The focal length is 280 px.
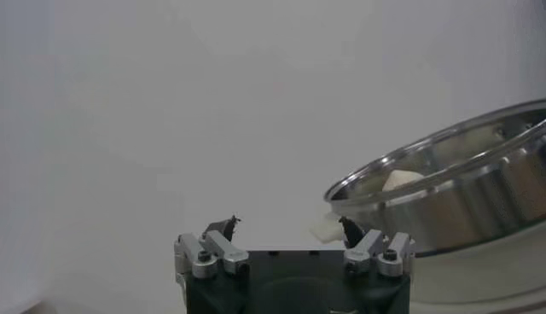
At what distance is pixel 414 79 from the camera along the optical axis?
73.4cm

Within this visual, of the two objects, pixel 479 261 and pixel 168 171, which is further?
pixel 168 171

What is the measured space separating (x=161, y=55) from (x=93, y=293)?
540mm

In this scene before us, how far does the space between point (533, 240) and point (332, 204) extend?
0.602 ft

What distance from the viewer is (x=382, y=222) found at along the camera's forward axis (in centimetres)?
29.2

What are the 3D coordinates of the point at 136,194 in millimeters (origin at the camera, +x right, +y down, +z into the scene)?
(-303, 81, 615)

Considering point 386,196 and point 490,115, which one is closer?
point 386,196

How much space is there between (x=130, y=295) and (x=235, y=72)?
0.549 meters

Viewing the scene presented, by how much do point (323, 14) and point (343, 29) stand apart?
62mm

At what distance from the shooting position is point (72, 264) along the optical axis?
588 millimetres

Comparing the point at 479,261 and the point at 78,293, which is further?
the point at 78,293

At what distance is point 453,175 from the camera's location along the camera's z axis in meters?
0.259

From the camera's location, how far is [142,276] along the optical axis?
1.994ft

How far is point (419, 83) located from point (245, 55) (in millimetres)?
459

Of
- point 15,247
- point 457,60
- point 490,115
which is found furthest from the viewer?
point 457,60

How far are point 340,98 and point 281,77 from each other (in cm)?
16.0

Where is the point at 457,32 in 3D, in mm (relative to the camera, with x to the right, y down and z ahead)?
(505, -345, 766)

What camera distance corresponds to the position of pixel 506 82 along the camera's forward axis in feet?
2.531

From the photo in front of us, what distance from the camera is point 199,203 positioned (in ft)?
2.080

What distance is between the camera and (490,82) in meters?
0.765

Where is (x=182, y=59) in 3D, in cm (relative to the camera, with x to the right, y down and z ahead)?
(-21.3, -22.8, 64.4)

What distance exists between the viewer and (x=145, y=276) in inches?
23.98

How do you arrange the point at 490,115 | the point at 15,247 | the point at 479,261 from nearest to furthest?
the point at 479,261 < the point at 490,115 < the point at 15,247
